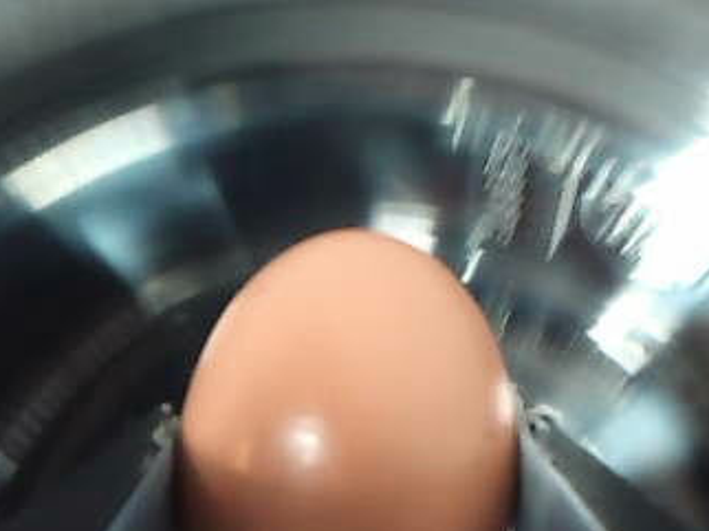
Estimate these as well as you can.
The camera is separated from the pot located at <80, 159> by 17.7 cm.
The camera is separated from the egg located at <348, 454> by 10.5 cm.
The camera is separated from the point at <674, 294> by 17.9 cm.
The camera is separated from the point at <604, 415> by 20.3 cm.
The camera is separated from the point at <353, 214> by 19.1 cm.
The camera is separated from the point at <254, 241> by 20.0 cm.
